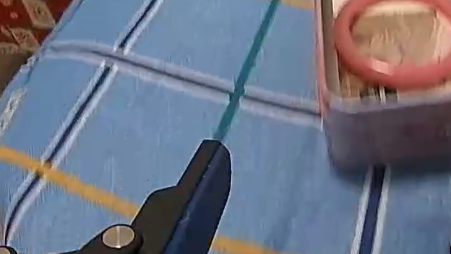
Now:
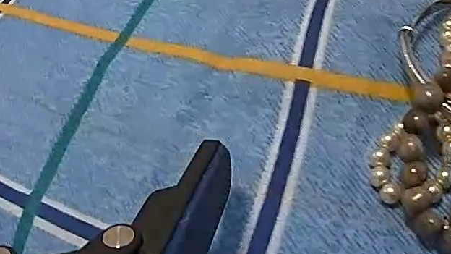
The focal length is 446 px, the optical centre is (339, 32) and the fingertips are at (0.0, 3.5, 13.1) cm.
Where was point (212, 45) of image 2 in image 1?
[271, 244]
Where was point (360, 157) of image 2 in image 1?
out of view
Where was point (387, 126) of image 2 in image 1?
out of view
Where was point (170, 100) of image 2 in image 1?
out of view
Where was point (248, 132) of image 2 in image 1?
out of view
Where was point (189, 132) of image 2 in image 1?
out of view
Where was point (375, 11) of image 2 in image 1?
[423, 212]
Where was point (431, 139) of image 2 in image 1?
out of view
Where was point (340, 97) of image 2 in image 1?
out of view
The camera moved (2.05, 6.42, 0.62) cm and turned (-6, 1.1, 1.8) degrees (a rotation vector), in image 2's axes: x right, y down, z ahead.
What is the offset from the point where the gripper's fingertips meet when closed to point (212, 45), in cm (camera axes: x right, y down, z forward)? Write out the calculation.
Match in image 1: (271, 244)
Lens distortion: too large to triangulate
Depth by eye ≈ 16.8 cm
Right of the camera = (x - centre x) · depth / focal length = (212 - 339) · 16.8 / 446 = -4.8 cm
Down from the camera = (y - centre y) · depth / focal length = (45 - 32) · 16.8 / 446 = 0.5 cm
From the fingertips = (right, down, depth) - fingertips = (-4.8, 0.5, 16.8) - (0.0, 3.5, 13.1) = (-4.8, -3.0, 3.7) cm
Would the fingertips close on that exact spot? no
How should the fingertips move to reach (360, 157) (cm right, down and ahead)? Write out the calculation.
Match in image 1: out of view, so can't triangulate
Depth by eye ≈ 14.0 cm
Right of the camera = (x - centre x) · depth / focal length = (360 - 339) · 14.0 / 446 = 0.7 cm
Down from the camera = (y - centre y) · depth / focal length = (157 - 32) · 14.0 / 446 = 3.9 cm
From the fingertips = (right, down, depth) - fingertips = (0.7, 3.9, 14.0) - (0.0, 3.5, 13.1) = (0.7, 0.4, 0.9) cm
Would the fingertips close on that exact spot? maybe
